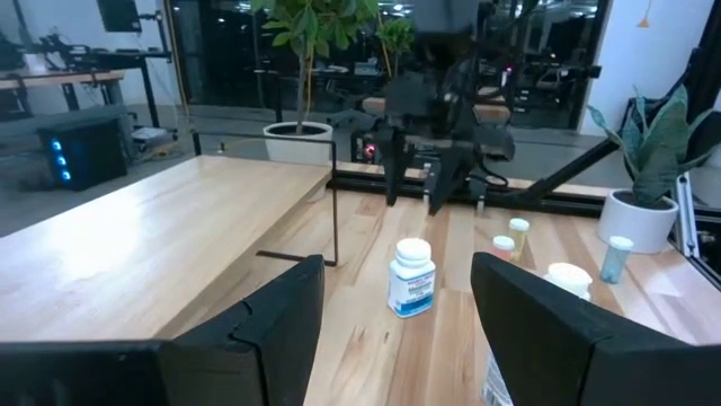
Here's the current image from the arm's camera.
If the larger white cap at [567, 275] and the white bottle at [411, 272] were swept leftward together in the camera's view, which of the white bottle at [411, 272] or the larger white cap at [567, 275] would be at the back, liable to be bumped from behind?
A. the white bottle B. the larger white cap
B
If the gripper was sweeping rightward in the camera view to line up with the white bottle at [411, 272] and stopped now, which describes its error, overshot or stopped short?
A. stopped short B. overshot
A
